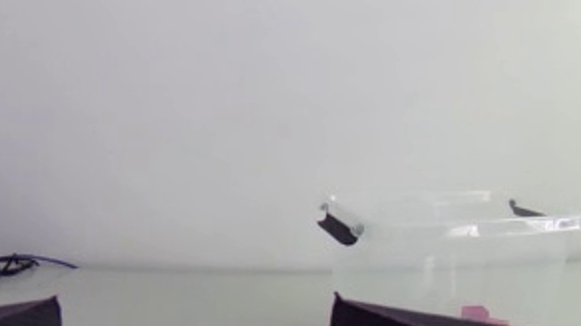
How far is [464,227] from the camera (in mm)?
387

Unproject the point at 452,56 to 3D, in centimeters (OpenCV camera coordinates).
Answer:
(31.6, -20.2, 81.3)

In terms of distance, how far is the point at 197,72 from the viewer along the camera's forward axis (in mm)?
773

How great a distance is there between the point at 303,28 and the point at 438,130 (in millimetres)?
311

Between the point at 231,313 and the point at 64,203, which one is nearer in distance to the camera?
the point at 231,313

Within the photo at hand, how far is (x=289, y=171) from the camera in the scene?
0.803 meters

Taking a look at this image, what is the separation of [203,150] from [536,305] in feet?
1.918

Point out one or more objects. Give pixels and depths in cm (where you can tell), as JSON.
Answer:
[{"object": "container", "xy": [450, 247], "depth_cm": 39.2}, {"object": "pink brick", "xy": [476, 311]}]

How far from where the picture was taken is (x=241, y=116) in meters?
0.787

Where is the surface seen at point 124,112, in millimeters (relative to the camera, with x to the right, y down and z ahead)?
(-295, -94, 766)

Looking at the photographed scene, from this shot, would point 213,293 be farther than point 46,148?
No

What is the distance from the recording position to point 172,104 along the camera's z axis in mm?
774

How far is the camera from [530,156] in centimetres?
84.4

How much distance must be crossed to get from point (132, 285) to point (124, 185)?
18.8cm

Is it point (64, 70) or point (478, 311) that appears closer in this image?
point (478, 311)

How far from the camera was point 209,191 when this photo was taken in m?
0.793

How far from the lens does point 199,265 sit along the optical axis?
80.2 cm

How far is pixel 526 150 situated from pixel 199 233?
0.675 metres
